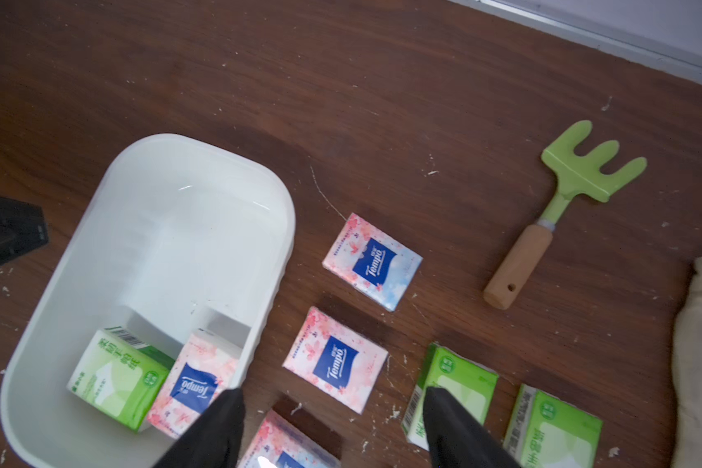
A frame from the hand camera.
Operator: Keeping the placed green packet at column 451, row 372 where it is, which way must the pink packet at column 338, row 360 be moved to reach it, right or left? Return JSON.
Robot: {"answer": "right"}
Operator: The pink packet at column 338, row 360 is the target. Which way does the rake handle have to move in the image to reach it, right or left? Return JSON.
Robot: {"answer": "left"}
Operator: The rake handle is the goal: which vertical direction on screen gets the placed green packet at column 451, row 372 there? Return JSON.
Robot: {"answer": "up"}
